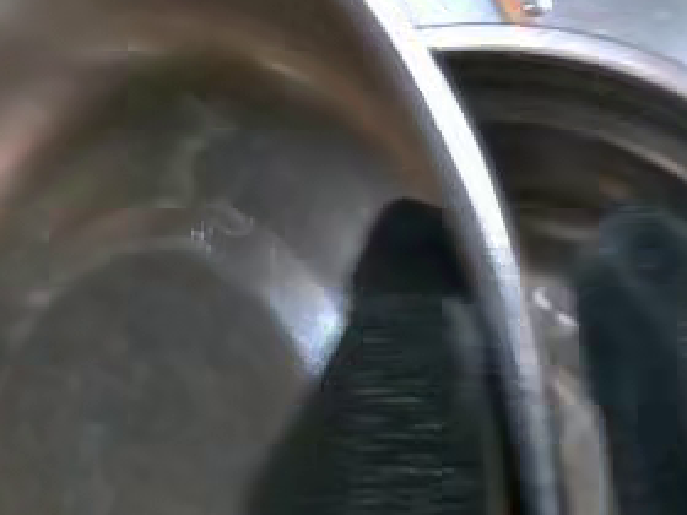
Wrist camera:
The distance from the camera to point [472, 376] is 0.073 m.
The distance from the camera to point [634, 268] is 0.082 m.
The distance from the camera to point [94, 435] is 0.167 m.
The distance from the camera to point [671, 256] is 0.083 m.
The distance from the camera to point [494, 408] is 0.074 m.
The distance from the camera to point [541, 396] is 0.075 m.
